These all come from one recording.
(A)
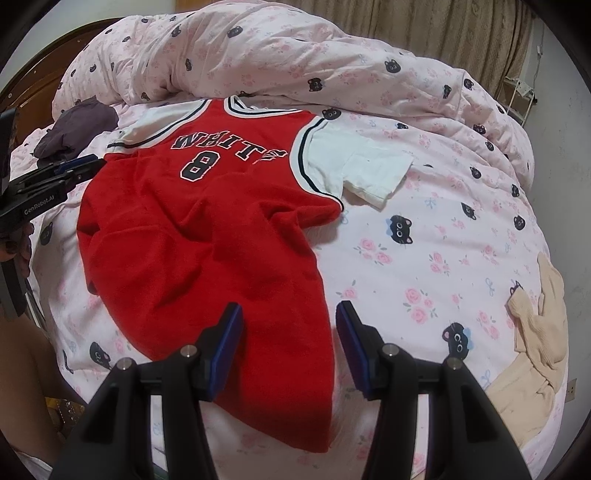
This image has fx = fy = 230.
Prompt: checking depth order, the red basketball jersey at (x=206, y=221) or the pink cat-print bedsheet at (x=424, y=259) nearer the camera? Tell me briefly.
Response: That's the red basketball jersey.

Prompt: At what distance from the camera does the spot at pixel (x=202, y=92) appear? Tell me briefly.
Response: The spot at pixel (x=202, y=92) sits about 39.0 centimetres away.

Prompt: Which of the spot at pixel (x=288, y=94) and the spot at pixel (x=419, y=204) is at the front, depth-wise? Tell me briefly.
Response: That's the spot at pixel (x=419, y=204).

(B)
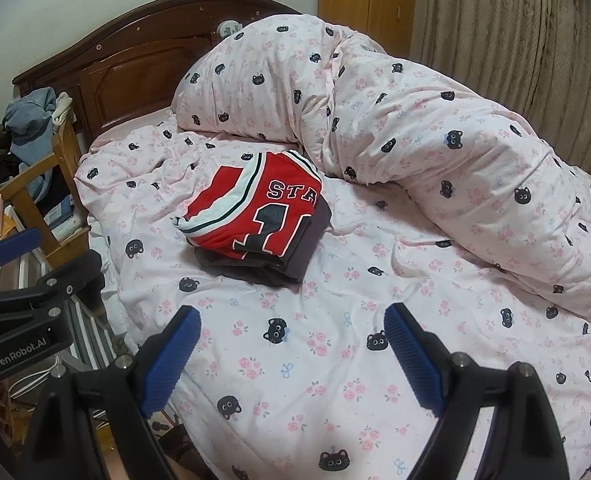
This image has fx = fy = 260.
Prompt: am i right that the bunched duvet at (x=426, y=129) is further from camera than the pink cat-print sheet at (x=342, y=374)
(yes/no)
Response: yes

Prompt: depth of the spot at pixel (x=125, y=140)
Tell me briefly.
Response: The camera is 55.0 centimetres from the spot at pixel (x=125, y=140).

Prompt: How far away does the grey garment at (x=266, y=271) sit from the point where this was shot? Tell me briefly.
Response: The depth is 34.8 centimetres.

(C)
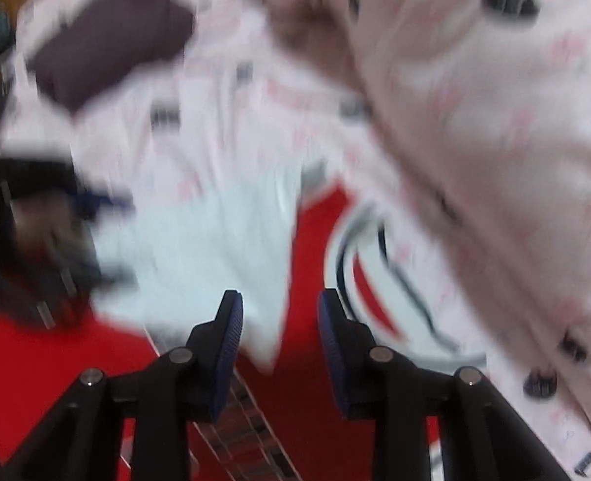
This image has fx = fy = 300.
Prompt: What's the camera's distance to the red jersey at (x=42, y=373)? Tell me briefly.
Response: 14.1 centimetres.

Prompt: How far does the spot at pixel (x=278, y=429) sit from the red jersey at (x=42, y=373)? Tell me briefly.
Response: Roughly 16.9 centimetres in a straight line.

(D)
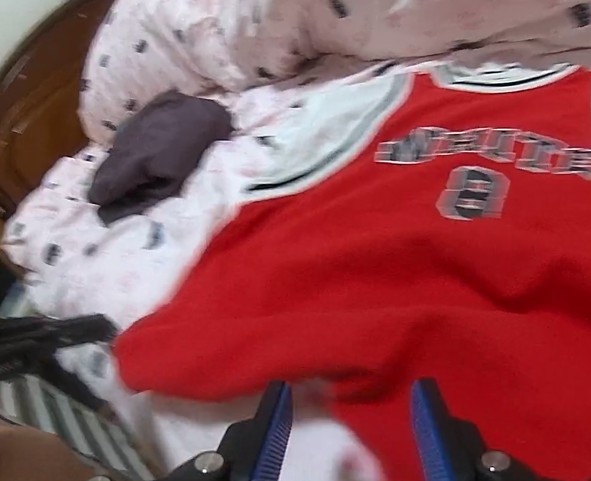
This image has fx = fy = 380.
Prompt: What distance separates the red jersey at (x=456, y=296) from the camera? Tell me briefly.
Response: It's 17.1 centimetres away.

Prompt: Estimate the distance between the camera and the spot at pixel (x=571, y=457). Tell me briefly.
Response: That's 9.8 centimetres.

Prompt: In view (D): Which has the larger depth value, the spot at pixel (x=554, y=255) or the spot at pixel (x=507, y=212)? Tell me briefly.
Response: The spot at pixel (x=507, y=212) is more distant.

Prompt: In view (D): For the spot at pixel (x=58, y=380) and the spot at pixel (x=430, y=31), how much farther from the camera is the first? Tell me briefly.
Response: The gap is 44.3 centimetres.

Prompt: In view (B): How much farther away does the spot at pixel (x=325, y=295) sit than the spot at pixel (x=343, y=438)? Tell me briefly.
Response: Around 13.0 centimetres deeper.

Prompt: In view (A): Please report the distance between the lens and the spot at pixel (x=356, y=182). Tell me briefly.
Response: It's about 21.2 centimetres away.

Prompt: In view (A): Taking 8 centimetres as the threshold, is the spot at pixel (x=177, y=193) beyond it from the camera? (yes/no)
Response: yes

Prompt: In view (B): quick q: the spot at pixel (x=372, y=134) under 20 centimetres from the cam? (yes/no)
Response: no

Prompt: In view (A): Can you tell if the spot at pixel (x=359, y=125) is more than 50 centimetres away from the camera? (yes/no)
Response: no

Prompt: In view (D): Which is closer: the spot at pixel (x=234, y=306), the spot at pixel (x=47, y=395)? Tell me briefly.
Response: The spot at pixel (x=234, y=306) is nearer the lens.

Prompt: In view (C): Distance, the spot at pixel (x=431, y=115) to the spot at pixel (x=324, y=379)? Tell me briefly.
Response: I'd say 16.2 centimetres.

